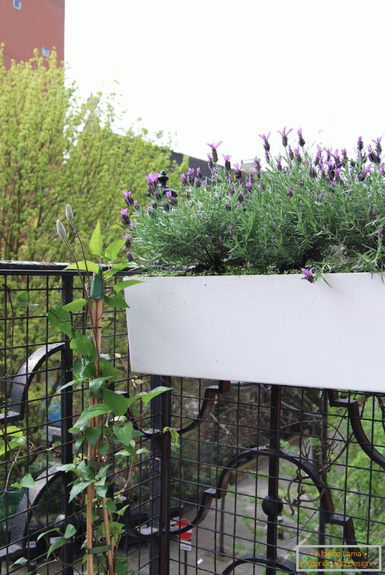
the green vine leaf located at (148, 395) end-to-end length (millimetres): 71
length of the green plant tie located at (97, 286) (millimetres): 51
